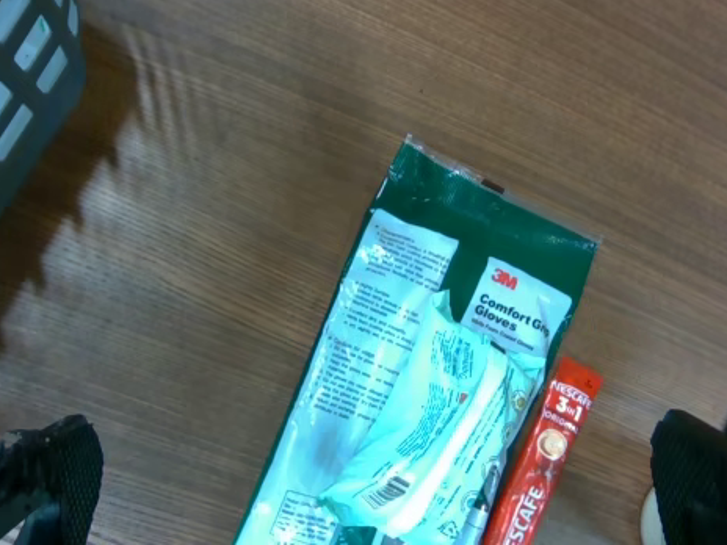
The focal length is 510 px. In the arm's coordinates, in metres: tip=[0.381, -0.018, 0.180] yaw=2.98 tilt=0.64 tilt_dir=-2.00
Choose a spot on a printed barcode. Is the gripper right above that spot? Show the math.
Printed barcode: at (381, 497)
Where the gripper would land: (319, 378)
Offset right in the image ≈ 0.029 m
Offset up in the image ≈ -0.054 m
Image right, in the arm's axes = (cos(yaw), sin(yaw)) = (cos(2.98), sin(2.98)) = (-0.987, 0.161)
Image up, in the arm's axes = (-sin(yaw), cos(yaw)) = (-0.161, -0.987)
Move = offset right · image right + offset up · image up = 0.029 · (-0.987, 0.161) + (-0.054) · (-0.161, -0.987) = (-0.020, 0.058) m
New position = tip + move = (0.381, -0.018) + (-0.020, 0.058) = (0.361, 0.040) m
Length of the move = √((-0.020)² + 0.058²) = 0.061 m
Lined up (within 0.02 m)? 0.061 ≥ 0.02, so no
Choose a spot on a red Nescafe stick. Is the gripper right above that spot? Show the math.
Red Nescafe stick: at (572, 389)
Where the gripper would land: (319, 378)
Offset right in the image ≈ 0.151 m
Offset up in the image ≈ -0.007 m
Image right, in the arm's axes = (cos(yaw), sin(yaw)) = (cos(2.98), sin(2.98)) = (-0.987, 0.161)
Image up, in the arm's axes = (-sin(yaw), cos(yaw)) = (-0.161, -0.987)
Move = offset right · image right + offset up · image up = 0.151 · (-0.987, 0.161) + (-0.007) · (-0.161, -0.987) = (-0.148, 0.031) m
New position = tip + move = (0.381, -0.018) + (-0.148, 0.031) = (0.233, 0.013) m
Length of the move = √((-0.148)² + 0.031²) = 0.151 m
Lined up (within 0.02 m)? 0.151 ≥ 0.02, so no
